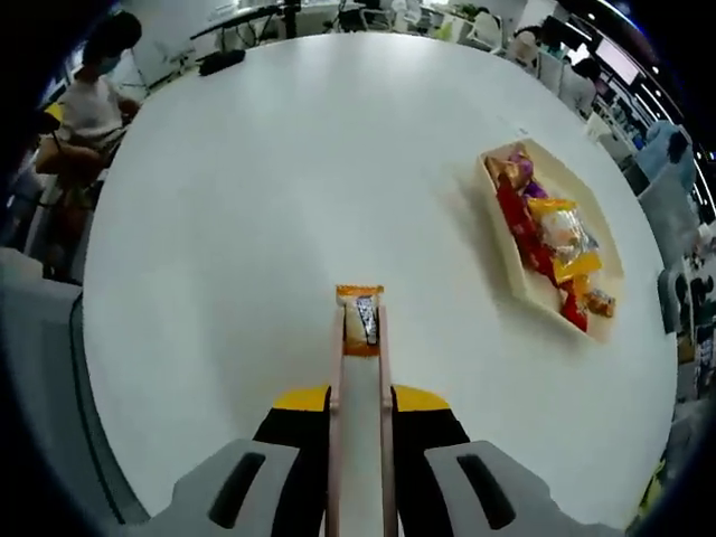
distance camera the surface at x=444, y=275
(in inches) Use a full sentence. In this image, the depth of the surface at x=444, y=275 is roughly 5.9 inches.
When you look at this picture and think about how far things are from the camera, which would you say is nearer, the surface at x=350, y=145 or the surface at x=165, y=305? Use a full sentence. Of the surface at x=350, y=145 and the surface at x=165, y=305, nearest the camera position is the surface at x=165, y=305.
Compute the depth of the surface at x=369, y=257 in camera coordinates. (in inches) Use a full sentence. The distance between the lens and the surface at x=369, y=257 is 5.9 inches.
Kindly provide the distance between the surface at x=361, y=463 and the surface at x=222, y=350. (in inches) Use a full sentence. Going straight from the surface at x=361, y=463 to the surface at x=222, y=350 covers 4.3 inches.
Tell me the distance from the camera to the surface at x=222, y=350. (in inches) Use a full sentence. The distance between the camera and the surface at x=222, y=350 comes out to 4.8 inches.
What's the as-the-crow-flies distance from the surface at x=288, y=326 to the surface at x=444, y=275? (in inches) Use a full sentence. Measured in 3D, the distance from the surface at x=288, y=326 to the surface at x=444, y=275 is 4.1 inches.
How far into the scene is the surface at x=288, y=326, counting from the camera? (in inches) Use a full sentence. The range from the camera to the surface at x=288, y=326 is 5.2 inches.
What distance separates the surface at x=361, y=463 from the camera? (in inches) Use a full sentence. The range from the camera to the surface at x=361, y=463 is 4.3 inches.
